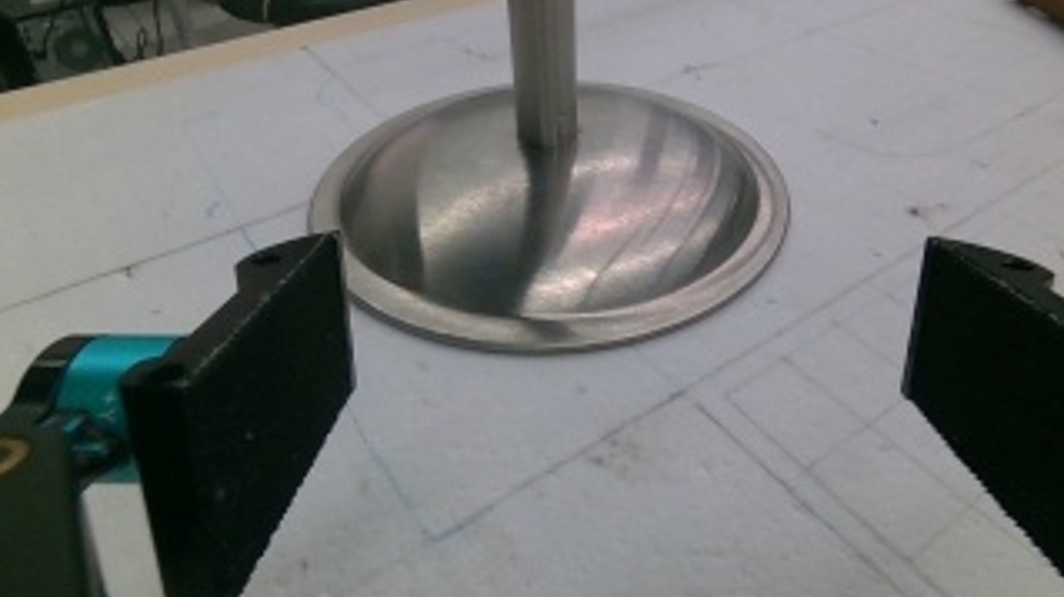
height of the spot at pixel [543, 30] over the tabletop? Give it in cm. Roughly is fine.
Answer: 5 cm
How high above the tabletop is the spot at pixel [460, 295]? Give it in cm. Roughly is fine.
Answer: 0 cm
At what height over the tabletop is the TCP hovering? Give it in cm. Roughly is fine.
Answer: 5 cm
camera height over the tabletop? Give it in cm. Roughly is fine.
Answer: 13 cm
